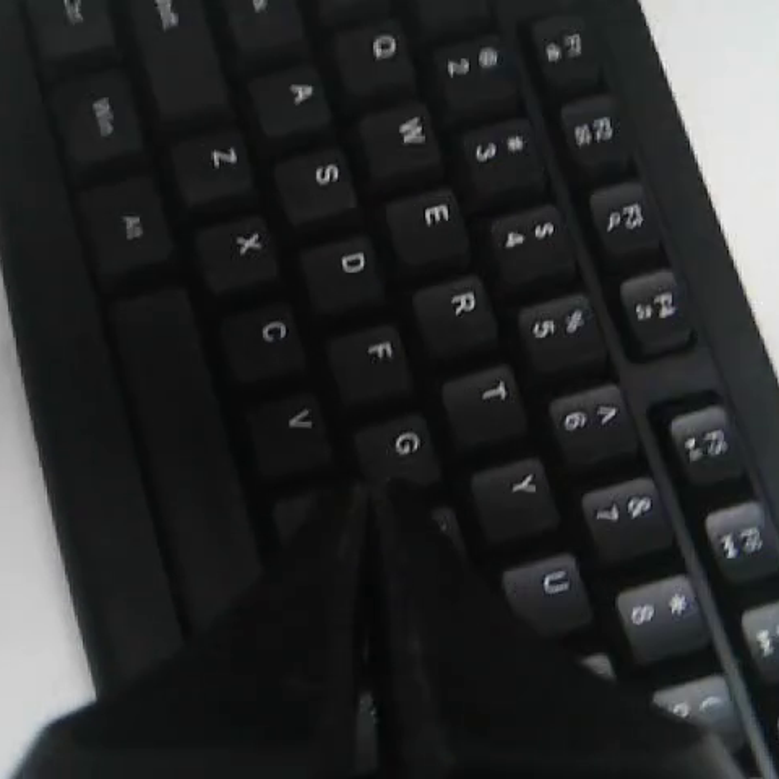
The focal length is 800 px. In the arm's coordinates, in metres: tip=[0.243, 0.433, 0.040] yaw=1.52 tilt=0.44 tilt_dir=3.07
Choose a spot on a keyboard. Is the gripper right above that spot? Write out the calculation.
Keyboard: pixel (166, 406)
Spot straight below the gripper: (361, 547)
Error right in the image: about -0.038 m
Error up in the image: about 0.026 m
Image right, in the arm's axes = (cos(yaw), sin(yaw)) = (cos(1.52), sin(1.52)) = (0.051, 0.999)
Image up, in the arm's axes = (-sin(yaw), cos(yaw)) = (-0.999, 0.051)
Move = error right * image right + error up * image up = -0.038 * (0.051, 0.999) + 0.026 * (-0.999, 0.051) = (-0.028, -0.037) m
Target = tip + move = (0.243, 0.433) + (-0.028, -0.037) = (0.215, 0.396) m
Distance to move = sqrt((-0.028)^2 + (-0.037)^2) = 0.046 m
Lined up (within 0.02 m)? 0.046 >= 0.02, so no
